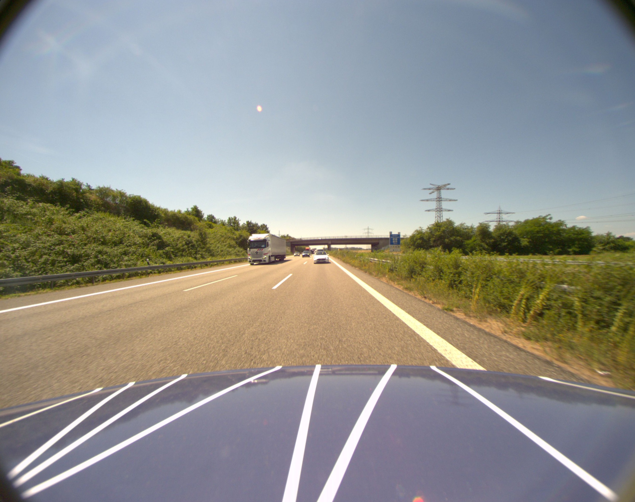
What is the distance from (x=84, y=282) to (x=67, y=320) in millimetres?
11463

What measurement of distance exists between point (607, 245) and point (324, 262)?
10677 centimetres

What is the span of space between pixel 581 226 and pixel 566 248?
26.9 feet

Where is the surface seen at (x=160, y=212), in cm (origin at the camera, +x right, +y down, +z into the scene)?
(-2290, -593, 3227)

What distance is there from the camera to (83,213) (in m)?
20.9

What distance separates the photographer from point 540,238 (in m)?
72.1

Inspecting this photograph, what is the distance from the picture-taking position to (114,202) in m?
27.3

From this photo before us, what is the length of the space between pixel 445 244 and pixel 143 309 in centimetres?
8552

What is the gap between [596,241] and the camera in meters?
78.1

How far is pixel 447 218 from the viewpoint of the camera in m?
76.8

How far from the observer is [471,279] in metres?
6.31

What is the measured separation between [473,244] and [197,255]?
78.9 meters

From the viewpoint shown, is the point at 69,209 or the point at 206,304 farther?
the point at 69,209

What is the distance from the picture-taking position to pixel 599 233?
7884 cm

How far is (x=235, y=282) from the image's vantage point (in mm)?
12386

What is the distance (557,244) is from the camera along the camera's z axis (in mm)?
76431

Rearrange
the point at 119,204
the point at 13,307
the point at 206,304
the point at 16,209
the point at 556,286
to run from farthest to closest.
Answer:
the point at 119,204, the point at 16,209, the point at 13,307, the point at 206,304, the point at 556,286

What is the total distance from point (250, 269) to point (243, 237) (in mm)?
32117

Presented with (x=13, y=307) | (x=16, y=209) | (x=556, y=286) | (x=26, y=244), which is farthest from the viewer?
(x=16, y=209)

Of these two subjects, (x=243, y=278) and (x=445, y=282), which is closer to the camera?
(x=445, y=282)

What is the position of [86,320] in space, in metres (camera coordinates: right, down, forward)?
(-6.18, 1.77, 5.93)

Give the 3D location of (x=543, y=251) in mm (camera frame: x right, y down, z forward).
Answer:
(71603, -611, 71192)

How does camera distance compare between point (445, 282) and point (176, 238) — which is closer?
point (445, 282)
